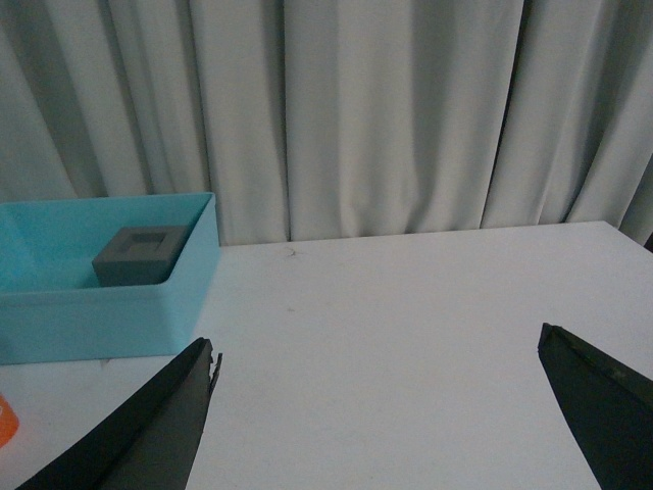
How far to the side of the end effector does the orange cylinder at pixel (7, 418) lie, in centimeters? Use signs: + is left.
+30.1

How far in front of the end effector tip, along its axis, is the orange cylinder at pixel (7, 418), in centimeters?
16.5

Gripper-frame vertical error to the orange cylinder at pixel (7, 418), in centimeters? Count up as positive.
-24.8

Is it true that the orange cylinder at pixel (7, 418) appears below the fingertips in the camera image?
yes

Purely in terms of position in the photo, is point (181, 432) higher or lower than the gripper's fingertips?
lower

